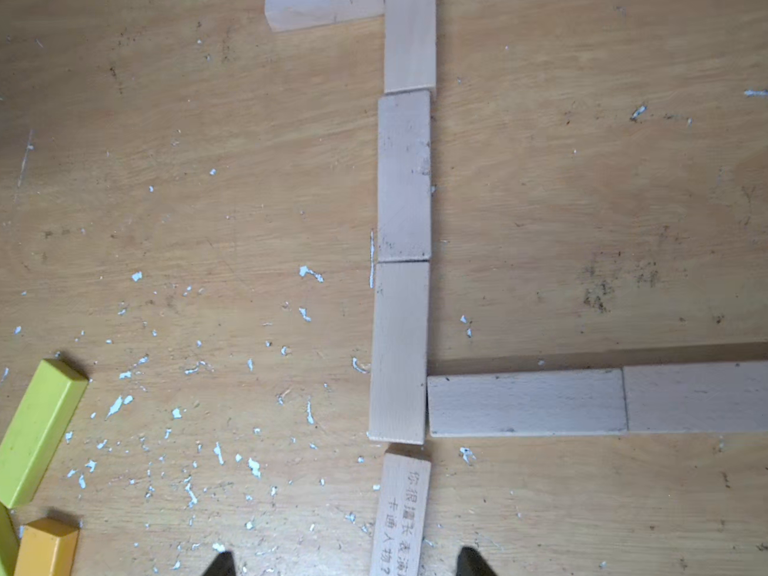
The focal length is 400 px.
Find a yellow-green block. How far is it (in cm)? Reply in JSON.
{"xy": [57, 385], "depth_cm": 25.3}
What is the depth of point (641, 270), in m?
0.197
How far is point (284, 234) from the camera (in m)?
0.243
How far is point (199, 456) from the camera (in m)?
0.242
